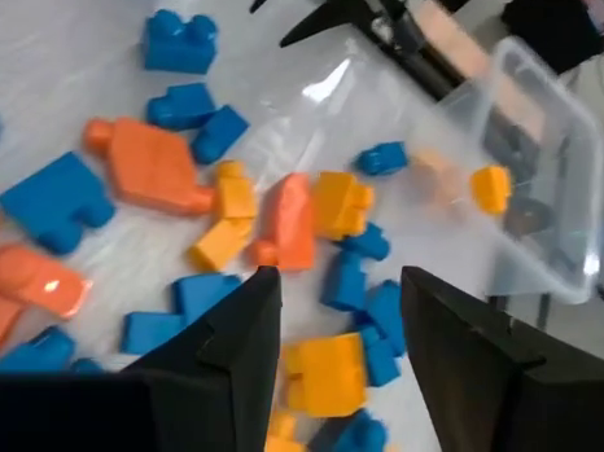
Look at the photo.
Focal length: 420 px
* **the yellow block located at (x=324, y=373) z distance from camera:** 36.2 centimetres
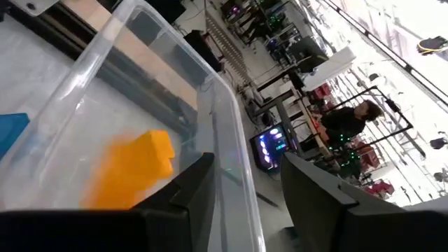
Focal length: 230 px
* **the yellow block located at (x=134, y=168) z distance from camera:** 28.5 centimetres
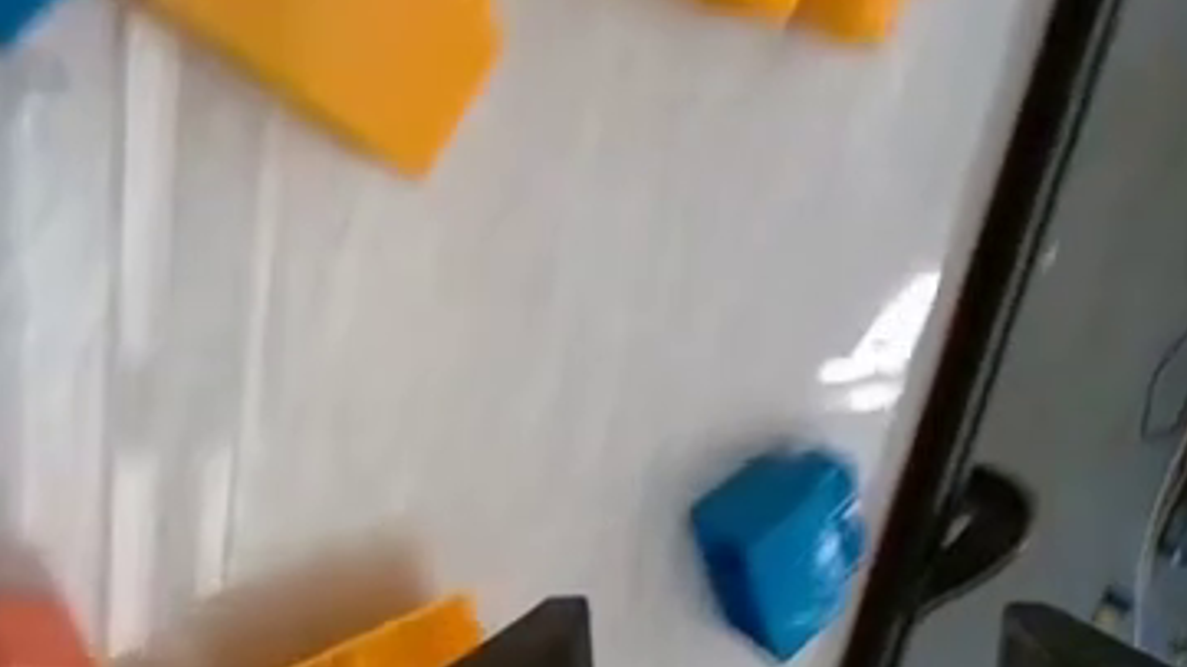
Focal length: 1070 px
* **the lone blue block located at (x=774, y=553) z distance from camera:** 36.8 centimetres
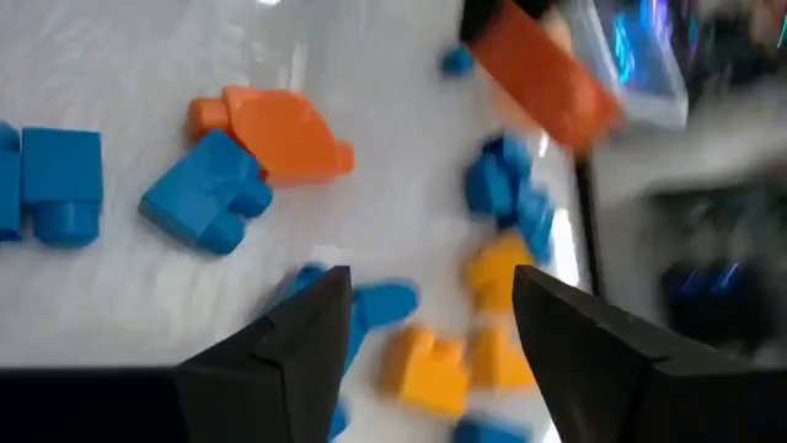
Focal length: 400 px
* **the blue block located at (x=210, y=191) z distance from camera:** 24.1 centimetres
